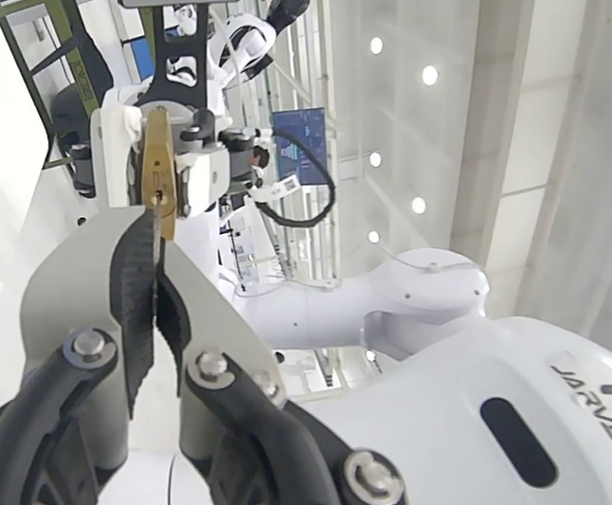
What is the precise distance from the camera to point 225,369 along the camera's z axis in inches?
3.53

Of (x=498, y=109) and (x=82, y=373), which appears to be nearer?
(x=82, y=373)

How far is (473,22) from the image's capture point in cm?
447.6

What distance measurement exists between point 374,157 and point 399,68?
1.118 m

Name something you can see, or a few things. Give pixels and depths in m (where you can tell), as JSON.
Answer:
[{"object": "key", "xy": [157, 243]}, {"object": "brass lock", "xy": [158, 168], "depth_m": 0.148}]

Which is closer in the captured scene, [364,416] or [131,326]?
[131,326]

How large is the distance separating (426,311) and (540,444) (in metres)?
0.217

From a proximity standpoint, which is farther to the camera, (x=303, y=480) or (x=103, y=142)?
(x=103, y=142)

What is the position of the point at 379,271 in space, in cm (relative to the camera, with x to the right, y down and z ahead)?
(8.7, 2.3, 60.8)

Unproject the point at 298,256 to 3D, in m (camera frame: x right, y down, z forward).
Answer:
(-0.092, 0.047, 5.883)

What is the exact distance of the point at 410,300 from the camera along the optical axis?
1.872ft

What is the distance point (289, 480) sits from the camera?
0.229 ft

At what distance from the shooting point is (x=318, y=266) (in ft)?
19.825

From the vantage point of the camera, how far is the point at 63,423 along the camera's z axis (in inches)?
2.70

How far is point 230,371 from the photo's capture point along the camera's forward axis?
90 mm

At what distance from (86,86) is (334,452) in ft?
6.249

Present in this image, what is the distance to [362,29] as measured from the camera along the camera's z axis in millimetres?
5691

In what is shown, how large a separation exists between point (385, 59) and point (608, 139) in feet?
8.151
